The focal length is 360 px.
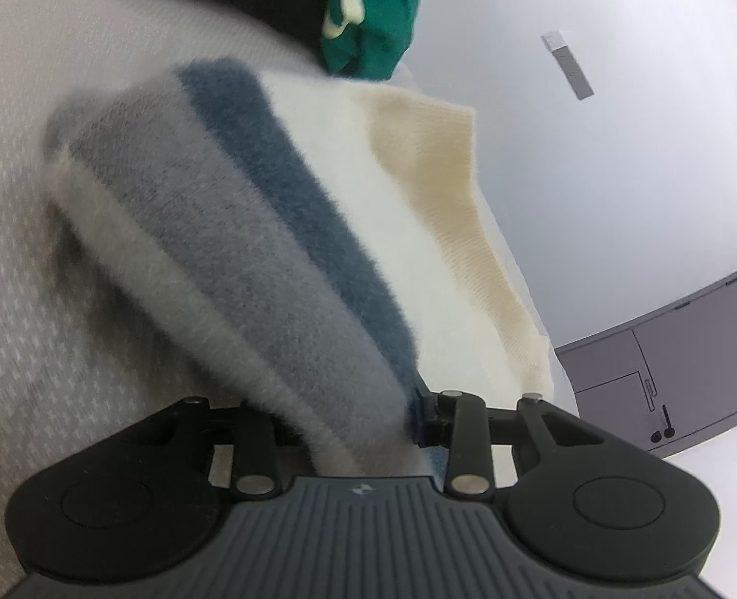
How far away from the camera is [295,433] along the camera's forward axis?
9.4 cm

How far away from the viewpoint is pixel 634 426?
4.059ft

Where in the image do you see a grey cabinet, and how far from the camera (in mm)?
(657, 366), 1366 mm

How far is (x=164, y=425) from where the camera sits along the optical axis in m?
0.080

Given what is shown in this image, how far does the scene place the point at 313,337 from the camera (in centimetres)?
9.7

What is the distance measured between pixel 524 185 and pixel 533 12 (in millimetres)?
848

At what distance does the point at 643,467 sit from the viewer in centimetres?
5.5

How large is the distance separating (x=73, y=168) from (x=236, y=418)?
0.086m

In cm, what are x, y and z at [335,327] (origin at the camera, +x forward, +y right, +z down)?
(10.2, -0.9, 0.8)

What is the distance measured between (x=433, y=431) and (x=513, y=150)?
5.546 feet

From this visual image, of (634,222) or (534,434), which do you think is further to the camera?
(634,222)

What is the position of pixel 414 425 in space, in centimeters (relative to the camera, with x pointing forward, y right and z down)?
(11.3, 1.5, 4.1)

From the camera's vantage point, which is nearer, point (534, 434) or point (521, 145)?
point (534, 434)

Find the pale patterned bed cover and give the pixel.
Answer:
(33, 277)

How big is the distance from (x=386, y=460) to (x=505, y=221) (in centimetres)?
176.1

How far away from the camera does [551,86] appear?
1279 millimetres

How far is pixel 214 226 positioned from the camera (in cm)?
8.6

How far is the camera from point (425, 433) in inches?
4.31

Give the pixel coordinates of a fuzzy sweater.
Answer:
[277,228]

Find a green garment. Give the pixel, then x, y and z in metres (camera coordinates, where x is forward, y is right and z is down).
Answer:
(369, 29), at (0.343, 0.004, -0.315)
